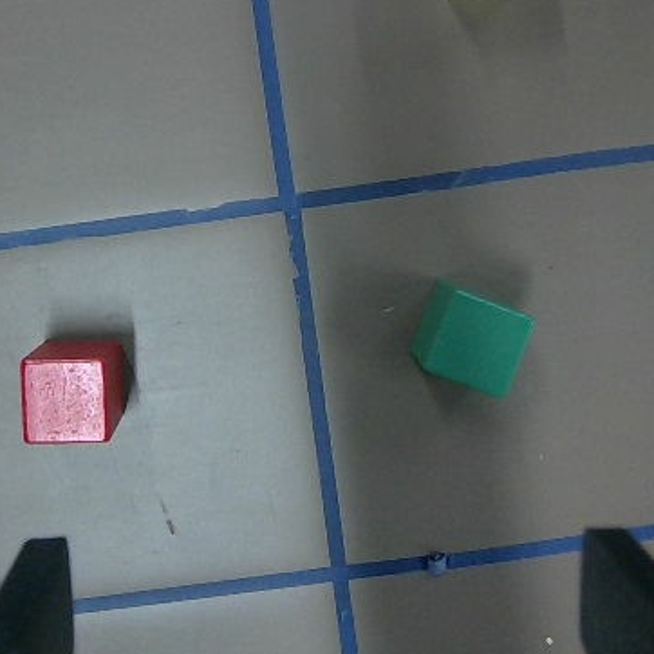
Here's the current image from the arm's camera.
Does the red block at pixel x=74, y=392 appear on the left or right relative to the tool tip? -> left
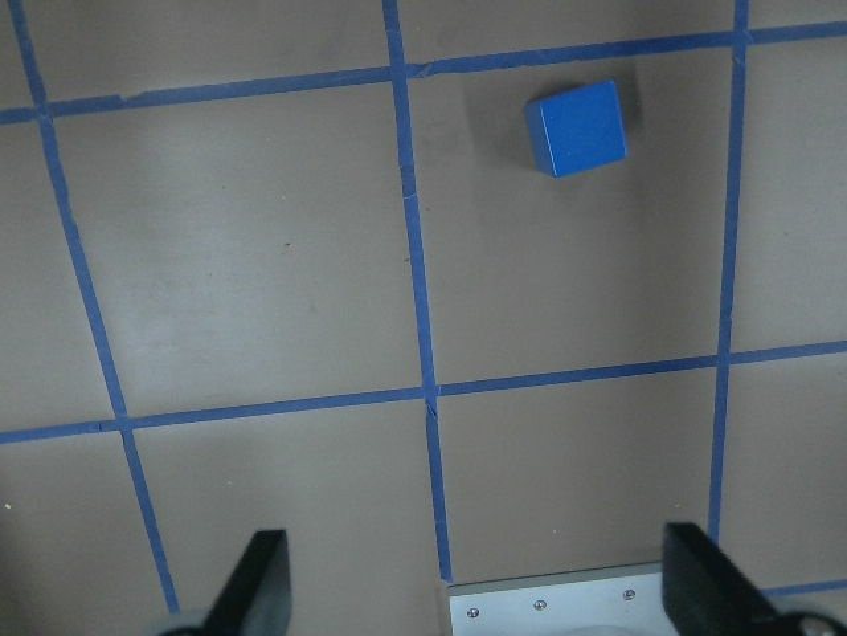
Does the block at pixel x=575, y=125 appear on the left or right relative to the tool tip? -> right
